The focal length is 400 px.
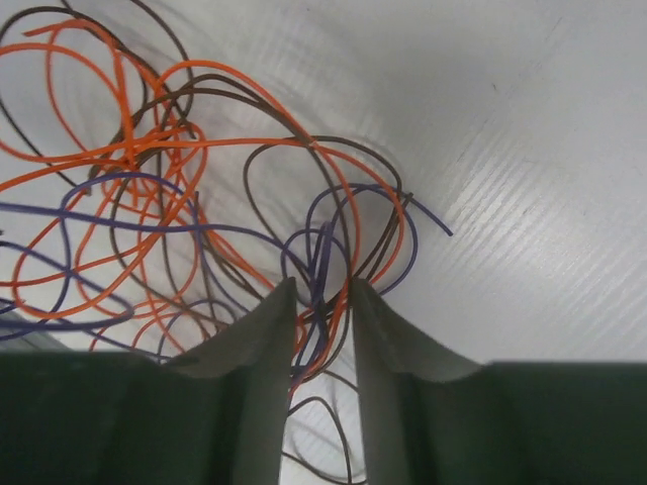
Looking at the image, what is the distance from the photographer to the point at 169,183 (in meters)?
0.166

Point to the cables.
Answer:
[202,202]

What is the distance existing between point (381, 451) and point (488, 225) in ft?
0.390

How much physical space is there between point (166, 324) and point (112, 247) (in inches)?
1.85

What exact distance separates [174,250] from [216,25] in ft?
0.332

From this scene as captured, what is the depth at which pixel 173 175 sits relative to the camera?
0.561ft

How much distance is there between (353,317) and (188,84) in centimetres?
12.0

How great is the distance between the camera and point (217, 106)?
0.561 ft

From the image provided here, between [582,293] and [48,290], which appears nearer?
[582,293]

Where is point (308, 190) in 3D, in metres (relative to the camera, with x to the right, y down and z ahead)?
(-0.009, -0.023, 0.173)

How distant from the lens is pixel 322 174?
0.163 m

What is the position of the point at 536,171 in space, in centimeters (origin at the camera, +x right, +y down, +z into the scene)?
(8.2, -2.8, 15.5)

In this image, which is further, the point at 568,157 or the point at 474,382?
the point at 568,157

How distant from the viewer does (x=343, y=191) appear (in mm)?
169

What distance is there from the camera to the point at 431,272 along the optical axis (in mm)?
172

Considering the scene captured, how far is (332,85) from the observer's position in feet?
0.528

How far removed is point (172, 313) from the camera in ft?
0.653

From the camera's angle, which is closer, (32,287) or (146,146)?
(146,146)
